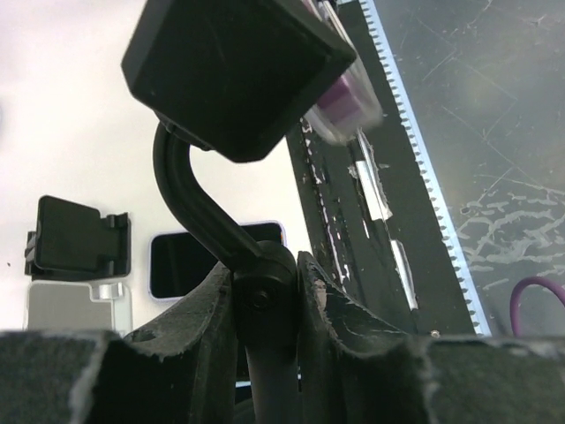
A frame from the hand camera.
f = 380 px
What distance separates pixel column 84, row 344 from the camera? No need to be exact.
0.03 m

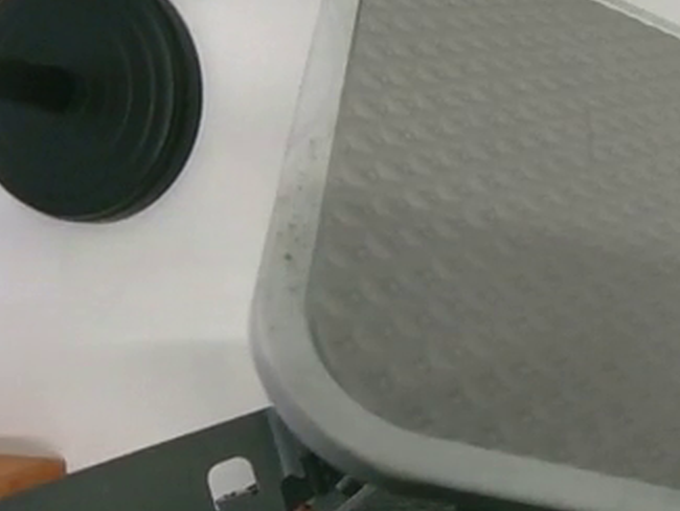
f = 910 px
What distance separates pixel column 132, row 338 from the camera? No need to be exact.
0.43 m

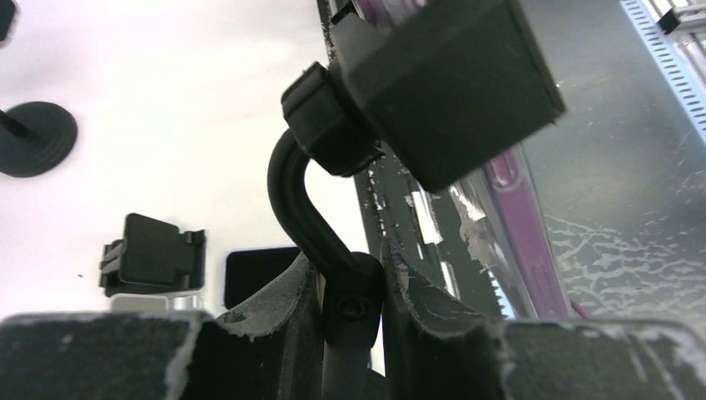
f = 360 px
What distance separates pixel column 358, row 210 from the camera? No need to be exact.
0.46 m

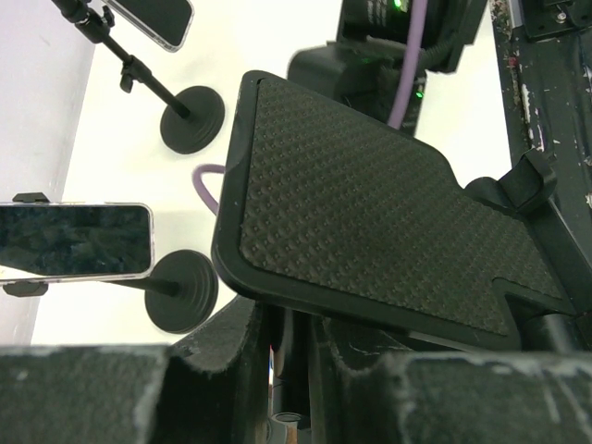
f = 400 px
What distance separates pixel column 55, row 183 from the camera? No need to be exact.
0.70 m

